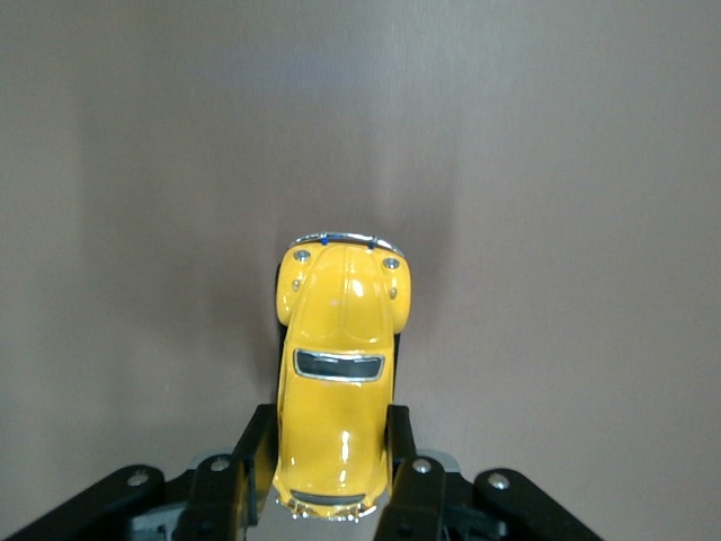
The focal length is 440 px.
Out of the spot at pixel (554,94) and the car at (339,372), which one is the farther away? The spot at pixel (554,94).
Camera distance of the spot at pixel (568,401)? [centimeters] Approximately 18.3 cm.
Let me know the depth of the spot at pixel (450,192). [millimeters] Approximately 167 mm.
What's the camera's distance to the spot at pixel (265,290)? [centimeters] Approximately 16.9 cm.
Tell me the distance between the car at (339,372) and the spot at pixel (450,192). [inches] Approximately 3.1 in.
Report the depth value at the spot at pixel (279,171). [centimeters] Approximately 16.2 cm.
